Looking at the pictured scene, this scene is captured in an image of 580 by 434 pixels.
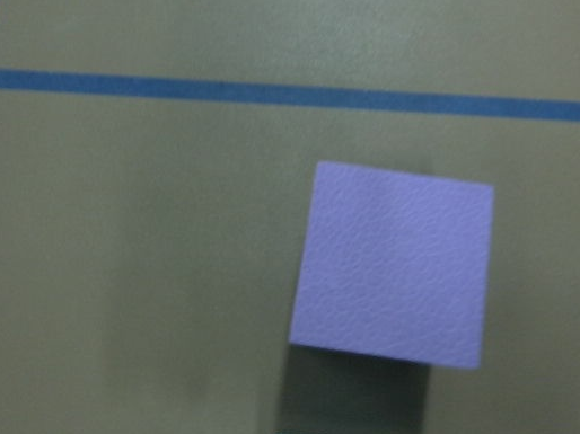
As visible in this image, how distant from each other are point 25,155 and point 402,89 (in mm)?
180

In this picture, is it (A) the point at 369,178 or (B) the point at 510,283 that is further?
(B) the point at 510,283

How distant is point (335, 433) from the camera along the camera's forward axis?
0.22 m

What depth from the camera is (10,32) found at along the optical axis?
0.26 metres

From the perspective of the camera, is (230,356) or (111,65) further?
(111,65)

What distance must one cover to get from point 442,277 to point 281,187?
94 mm

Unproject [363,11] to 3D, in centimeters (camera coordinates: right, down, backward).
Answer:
(3.7, -10.2, -25.9)

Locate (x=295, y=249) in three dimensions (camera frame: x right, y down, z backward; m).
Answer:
(0.002, 0.015, -0.234)

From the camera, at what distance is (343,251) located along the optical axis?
17.4 cm

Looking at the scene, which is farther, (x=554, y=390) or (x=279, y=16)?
(x=279, y=16)

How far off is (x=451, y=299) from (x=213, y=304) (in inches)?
4.16

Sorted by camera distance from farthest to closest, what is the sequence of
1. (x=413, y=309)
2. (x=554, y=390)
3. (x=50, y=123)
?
(x=50, y=123) > (x=554, y=390) > (x=413, y=309)

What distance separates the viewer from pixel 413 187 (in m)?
0.18

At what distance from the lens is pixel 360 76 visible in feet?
0.83

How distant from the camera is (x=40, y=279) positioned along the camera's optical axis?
232mm

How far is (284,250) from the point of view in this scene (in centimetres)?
23.4

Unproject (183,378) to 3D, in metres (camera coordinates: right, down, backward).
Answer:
(-0.046, 0.069, -0.223)

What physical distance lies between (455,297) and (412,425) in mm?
79

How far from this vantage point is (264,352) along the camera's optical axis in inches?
8.86

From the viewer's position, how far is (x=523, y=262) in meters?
0.23

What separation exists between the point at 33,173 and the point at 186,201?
7.2 centimetres

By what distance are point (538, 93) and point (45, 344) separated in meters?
0.25

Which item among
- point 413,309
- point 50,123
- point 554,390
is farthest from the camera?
point 50,123
